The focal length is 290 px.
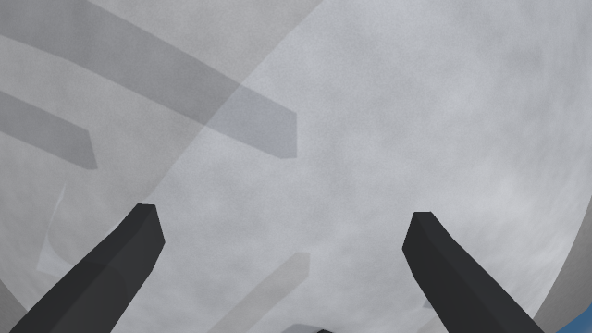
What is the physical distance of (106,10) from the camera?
3.68 inches

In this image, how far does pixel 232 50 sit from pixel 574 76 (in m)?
0.207

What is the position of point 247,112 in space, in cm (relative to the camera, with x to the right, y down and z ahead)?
(-2.0, -2.3, 12.0)

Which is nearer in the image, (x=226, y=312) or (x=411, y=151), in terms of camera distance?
(x=411, y=151)

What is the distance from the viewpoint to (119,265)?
78mm

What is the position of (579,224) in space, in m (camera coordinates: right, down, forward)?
(0.279, 0.057, 0.189)

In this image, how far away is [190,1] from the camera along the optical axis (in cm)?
9.8

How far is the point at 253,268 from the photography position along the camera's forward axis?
160mm

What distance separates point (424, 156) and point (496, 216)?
0.276ft

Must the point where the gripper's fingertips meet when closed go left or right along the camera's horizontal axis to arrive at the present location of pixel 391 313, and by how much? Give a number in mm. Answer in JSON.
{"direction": "right", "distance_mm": 77}

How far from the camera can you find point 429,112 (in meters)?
0.127

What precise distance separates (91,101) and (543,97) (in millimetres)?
242

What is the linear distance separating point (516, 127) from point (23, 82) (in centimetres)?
26.8

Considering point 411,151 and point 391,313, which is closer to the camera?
point 411,151

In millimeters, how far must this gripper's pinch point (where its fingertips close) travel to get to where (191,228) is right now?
61

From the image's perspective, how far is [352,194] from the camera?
0.143 m

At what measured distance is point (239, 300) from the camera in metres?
0.172

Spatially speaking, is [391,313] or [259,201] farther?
[391,313]

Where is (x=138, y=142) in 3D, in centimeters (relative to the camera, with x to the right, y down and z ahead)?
(-7.2, -1.1, 12.1)

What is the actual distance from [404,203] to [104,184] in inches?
6.21

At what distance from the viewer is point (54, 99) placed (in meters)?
0.106

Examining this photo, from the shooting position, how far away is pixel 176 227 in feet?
0.469

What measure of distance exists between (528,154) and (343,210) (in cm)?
12.6

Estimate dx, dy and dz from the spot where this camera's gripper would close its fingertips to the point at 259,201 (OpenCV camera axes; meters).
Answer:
(-0.013, -0.008, 0.031)

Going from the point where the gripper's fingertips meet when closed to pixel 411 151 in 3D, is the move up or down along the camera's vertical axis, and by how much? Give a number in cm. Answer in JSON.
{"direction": "up", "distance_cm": 3.2}
